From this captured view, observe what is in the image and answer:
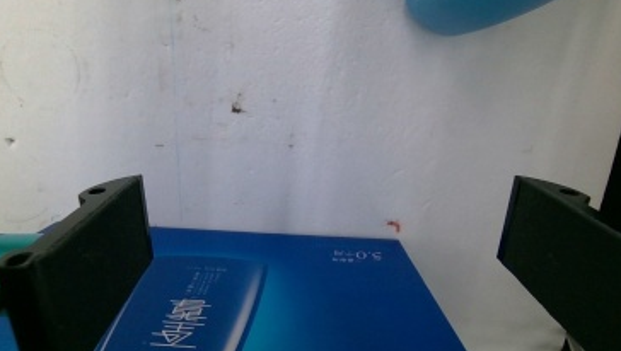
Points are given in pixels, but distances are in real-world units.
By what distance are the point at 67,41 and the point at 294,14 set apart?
0.471 ft

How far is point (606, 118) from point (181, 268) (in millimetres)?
289

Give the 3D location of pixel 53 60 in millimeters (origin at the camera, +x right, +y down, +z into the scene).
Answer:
(-164, -73, 227)

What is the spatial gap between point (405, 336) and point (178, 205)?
0.169 m

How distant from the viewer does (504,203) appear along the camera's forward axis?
0.877 feet

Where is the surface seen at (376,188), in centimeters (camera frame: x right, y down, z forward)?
(4.5, 0.9, 25.9)

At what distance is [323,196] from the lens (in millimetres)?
259

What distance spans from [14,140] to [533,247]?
295 millimetres

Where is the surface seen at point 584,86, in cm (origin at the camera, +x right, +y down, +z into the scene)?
(17.9, -5.8, 25.0)

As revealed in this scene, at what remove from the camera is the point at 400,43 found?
9.32 inches

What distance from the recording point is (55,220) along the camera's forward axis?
0.252m

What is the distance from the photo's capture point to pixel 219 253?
0.742ft

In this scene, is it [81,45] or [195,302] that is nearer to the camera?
[195,302]

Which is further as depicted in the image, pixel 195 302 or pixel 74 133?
pixel 74 133

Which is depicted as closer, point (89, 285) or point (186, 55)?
point (89, 285)

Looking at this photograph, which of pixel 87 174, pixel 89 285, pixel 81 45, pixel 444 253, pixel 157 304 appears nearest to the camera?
pixel 89 285

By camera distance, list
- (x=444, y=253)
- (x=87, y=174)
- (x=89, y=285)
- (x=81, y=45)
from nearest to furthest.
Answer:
(x=89, y=285), (x=81, y=45), (x=87, y=174), (x=444, y=253)

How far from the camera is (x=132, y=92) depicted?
9.24 inches

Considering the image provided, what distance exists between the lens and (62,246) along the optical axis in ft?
0.209

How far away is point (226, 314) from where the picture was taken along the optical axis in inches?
6.54

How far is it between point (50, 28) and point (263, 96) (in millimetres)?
139

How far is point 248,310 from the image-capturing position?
0.171 meters

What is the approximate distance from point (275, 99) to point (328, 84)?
3.5 cm
